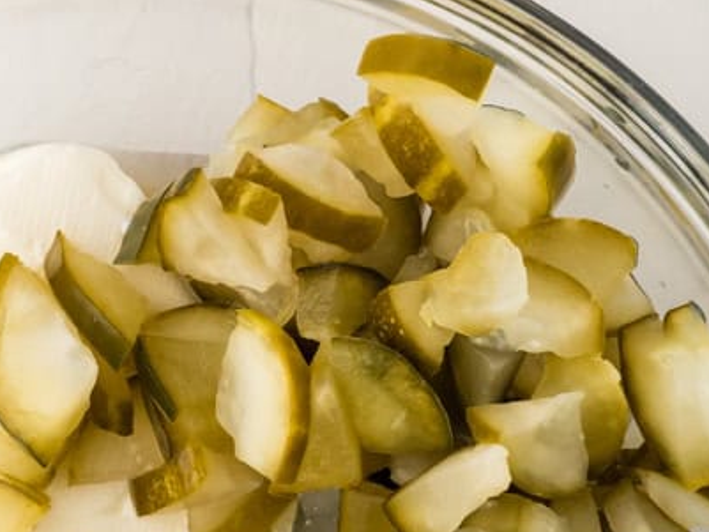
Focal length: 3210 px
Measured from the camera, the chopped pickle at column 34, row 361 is 38.8 centimeters away.
